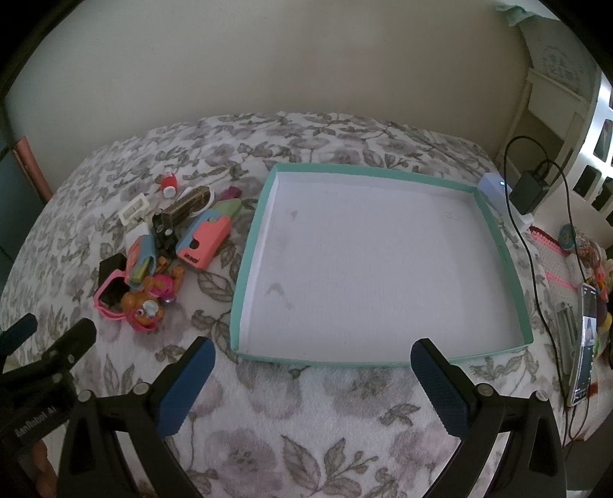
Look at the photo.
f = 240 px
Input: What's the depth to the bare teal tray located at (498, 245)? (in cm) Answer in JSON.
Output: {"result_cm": 23.0}
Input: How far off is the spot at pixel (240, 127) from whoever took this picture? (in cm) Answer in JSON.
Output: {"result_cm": 41.7}
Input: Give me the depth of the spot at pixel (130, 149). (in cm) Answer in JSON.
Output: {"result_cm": 43.6}
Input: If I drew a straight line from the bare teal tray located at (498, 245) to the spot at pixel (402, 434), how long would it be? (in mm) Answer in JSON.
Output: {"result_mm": 247}
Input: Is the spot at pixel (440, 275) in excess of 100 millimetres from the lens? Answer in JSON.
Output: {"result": true}
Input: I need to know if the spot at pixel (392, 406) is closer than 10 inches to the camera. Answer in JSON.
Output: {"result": true}
